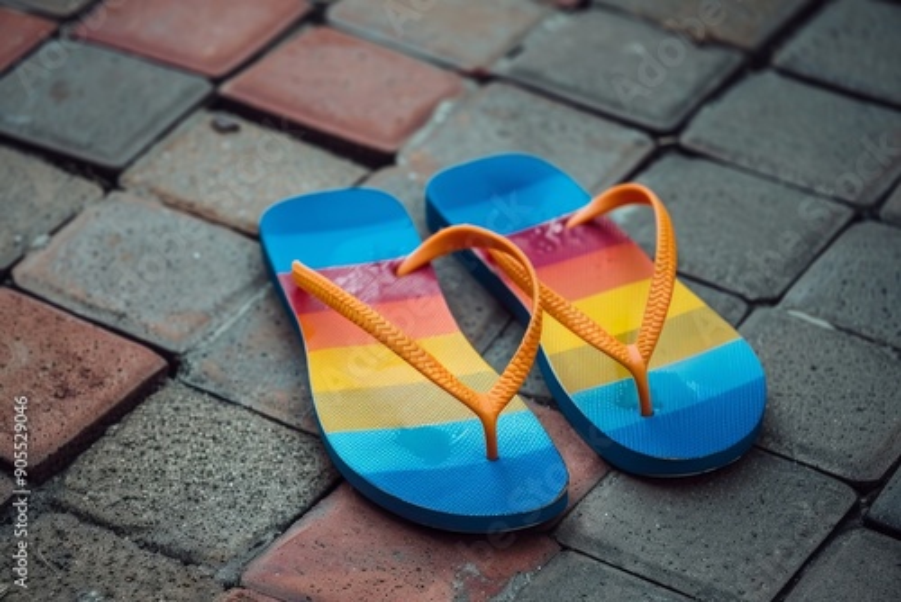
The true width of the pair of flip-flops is 25.9 cm.
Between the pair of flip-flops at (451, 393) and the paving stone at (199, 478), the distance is 13.7 cm.
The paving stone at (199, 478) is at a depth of 105.1 cm.
